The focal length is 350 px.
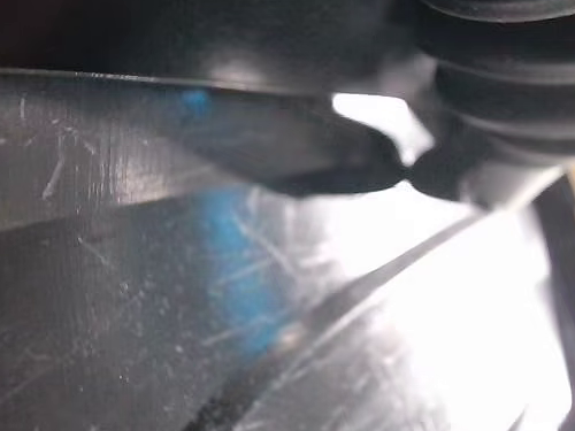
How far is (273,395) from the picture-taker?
76 mm

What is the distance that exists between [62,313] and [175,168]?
31mm

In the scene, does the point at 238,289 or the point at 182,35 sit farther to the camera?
the point at 238,289

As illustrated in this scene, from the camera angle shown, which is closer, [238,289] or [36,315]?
[36,315]

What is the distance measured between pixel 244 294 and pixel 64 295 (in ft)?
0.11

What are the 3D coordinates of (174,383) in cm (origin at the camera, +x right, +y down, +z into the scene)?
(-2.1, 3.2, 6.5)

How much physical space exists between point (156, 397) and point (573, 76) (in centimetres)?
8.6

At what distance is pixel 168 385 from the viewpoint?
64mm

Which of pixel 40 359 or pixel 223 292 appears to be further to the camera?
pixel 223 292

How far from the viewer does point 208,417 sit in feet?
0.22

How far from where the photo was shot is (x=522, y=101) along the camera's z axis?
0.210 feet

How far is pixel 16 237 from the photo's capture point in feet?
0.16

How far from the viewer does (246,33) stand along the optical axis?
0.195 ft

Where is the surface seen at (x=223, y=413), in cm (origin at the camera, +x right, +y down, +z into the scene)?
(-1.3, 4.0, 7.0)

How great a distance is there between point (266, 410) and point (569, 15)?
0.09m

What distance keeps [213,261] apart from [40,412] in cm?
3.6

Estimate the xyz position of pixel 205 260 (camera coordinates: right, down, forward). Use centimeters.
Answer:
(-1.7, 0.9, 7.0)

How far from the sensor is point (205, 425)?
0.07 metres

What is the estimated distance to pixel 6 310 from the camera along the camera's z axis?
0.05 m

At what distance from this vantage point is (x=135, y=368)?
0.06 meters

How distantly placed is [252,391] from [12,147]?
0.204ft
